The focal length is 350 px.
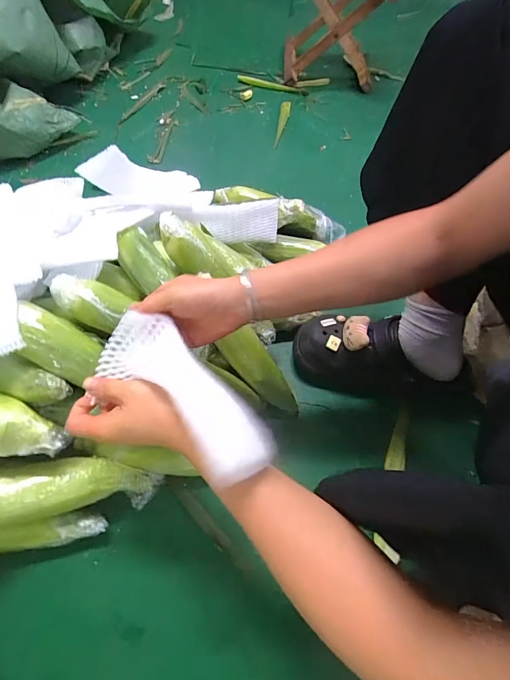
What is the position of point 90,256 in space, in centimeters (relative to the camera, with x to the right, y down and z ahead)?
(-22.6, -11.9, 45.4)

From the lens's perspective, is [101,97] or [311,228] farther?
[101,97]

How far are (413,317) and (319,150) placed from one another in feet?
1.878

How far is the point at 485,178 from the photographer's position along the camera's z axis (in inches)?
11.06

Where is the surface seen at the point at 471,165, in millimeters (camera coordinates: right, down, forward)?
(256, -212, 407)

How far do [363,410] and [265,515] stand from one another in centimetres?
31.9

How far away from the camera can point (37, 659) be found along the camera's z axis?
44.6cm

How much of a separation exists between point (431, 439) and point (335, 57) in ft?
3.603

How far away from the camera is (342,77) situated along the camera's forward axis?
0.991 metres

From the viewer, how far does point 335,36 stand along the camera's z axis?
857 mm

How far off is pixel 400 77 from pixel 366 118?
0.256 metres

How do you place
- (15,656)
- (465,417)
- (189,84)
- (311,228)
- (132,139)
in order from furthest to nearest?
(189,84)
(132,139)
(311,228)
(465,417)
(15,656)

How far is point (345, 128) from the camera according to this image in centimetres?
87.1

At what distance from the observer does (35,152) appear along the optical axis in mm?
739

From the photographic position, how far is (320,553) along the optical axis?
279 millimetres

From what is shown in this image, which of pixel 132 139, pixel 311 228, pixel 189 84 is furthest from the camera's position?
pixel 189 84

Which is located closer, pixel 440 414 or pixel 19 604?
pixel 19 604

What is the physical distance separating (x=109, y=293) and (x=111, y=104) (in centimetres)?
78.2

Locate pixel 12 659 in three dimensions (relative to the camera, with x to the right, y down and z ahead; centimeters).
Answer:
(-27.4, 34.6, 44.5)

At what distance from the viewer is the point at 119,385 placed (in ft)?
1.125

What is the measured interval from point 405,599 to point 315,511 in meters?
0.072

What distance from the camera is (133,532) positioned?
19.25 inches

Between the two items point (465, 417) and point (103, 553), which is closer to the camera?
point (103, 553)
